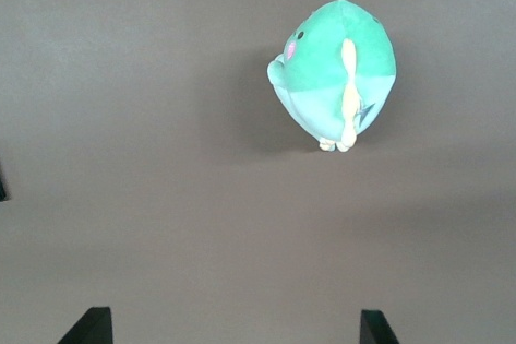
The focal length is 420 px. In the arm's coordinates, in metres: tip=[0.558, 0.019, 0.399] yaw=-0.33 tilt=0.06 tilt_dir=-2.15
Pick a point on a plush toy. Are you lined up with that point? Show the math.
Plush toy: at (332, 76)
Going straight down, the gripper lands at: (261, 158)
Error right in the picture: about 0.067 m
Error up in the picture: about 0.099 m
Picture right, in the arm's axes = (cos(yaw), sin(yaw)) = (cos(-0.33), sin(-0.33)) = (0.946, -0.324)
Picture up, in the arm's axes = (-sin(yaw), cos(yaw)) = (0.324, 0.946)
Move = error right * picture right + error up * picture up = 0.067 * (0.946, -0.324) + 0.099 * (0.324, 0.946) = (0.095, 0.072) m
Goal = tip + move = (0.558, 0.019) + (0.095, 0.072) = (0.653, 0.091) m
Length of the move = sqrt(0.095^2 + 0.072^2) = 0.119 m
Lined up (within 0.02 m)? 0.119 >= 0.02, so no
